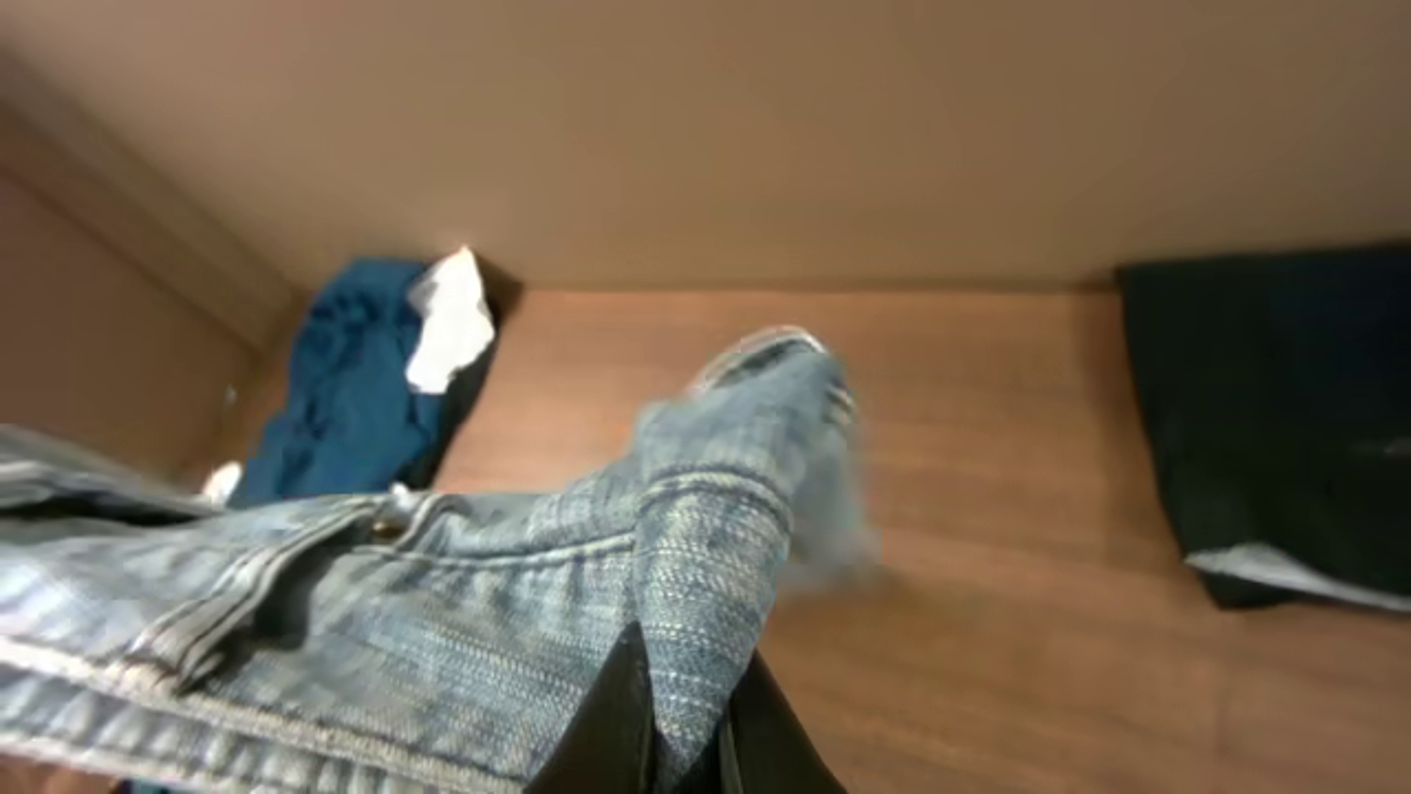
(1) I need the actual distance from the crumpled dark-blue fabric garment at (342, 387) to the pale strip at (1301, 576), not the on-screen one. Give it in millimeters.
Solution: 884 mm.
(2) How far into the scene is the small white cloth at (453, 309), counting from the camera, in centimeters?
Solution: 82.9 cm.
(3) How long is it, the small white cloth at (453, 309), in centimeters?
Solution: 15.1 cm.
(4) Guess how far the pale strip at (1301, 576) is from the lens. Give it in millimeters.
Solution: 412 mm.
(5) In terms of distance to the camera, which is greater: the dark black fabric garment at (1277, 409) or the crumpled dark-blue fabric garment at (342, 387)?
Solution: The crumpled dark-blue fabric garment.
